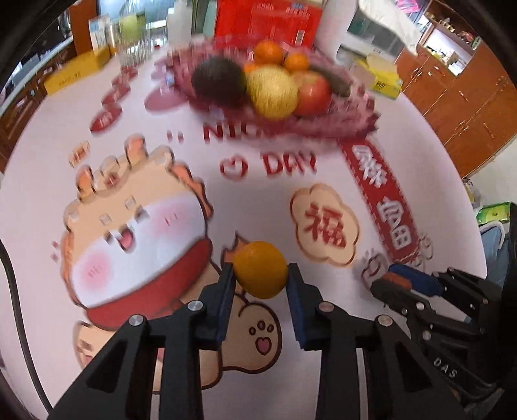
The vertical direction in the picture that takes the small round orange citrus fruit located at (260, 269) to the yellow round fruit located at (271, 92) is up.
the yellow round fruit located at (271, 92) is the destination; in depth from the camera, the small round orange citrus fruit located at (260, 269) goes farther
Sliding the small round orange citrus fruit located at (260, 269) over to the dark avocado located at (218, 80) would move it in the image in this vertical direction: up.
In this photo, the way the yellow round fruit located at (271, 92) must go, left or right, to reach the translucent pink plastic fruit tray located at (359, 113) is right.
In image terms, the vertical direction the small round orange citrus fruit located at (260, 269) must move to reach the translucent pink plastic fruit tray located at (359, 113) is up.
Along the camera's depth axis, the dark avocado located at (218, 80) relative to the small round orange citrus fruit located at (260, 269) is farther.
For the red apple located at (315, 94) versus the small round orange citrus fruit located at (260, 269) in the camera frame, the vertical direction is up.
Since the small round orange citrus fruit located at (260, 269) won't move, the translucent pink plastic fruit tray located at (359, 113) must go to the left in the image to meet it.
